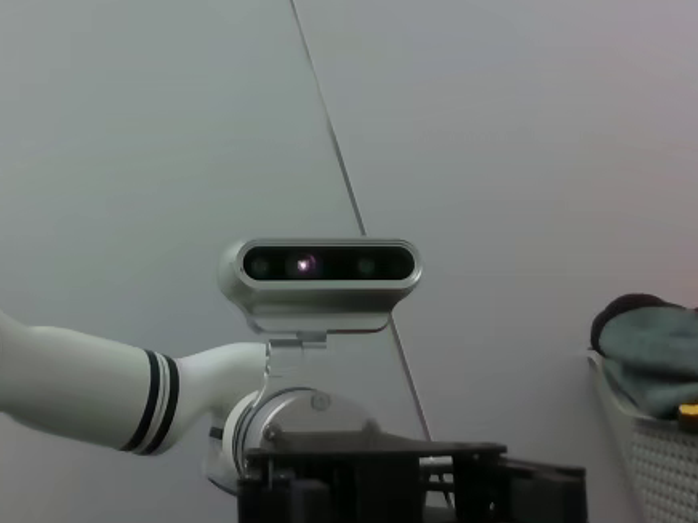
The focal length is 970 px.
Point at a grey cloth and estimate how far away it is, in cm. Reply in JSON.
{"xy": [655, 352], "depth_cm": 58.2}
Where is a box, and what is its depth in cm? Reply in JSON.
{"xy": [676, 501], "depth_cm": 60.8}
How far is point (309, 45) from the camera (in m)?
0.756
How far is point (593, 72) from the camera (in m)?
0.754
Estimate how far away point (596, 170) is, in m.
0.745
